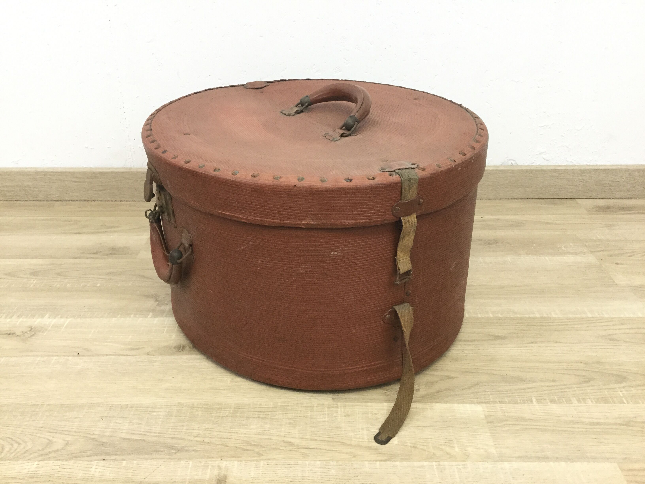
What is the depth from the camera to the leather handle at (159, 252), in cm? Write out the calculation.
Opposite edges: (155, 205), (167, 283)
Physical size across the line of sight: about 11.2 cm
Apparent size = sqrt((167 - 155)^2 + (283 - 205)^2) = 79 px
Focal length: about 580 px
Depth = focal length * physical size / apparent size = 580 * 11.2 / 79 = 82.2 cm
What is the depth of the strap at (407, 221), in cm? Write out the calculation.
Opposite edges: (406, 168), (407, 271)
Physical size across the line of sight: about 12.2 cm
Apparent size = sqrt((407 - 406)^2 + (271 - 168)^2) = 103 px
Depth = focal length * physical size / apparent size = 580 * 12.2 / 103 = 68.7 cm
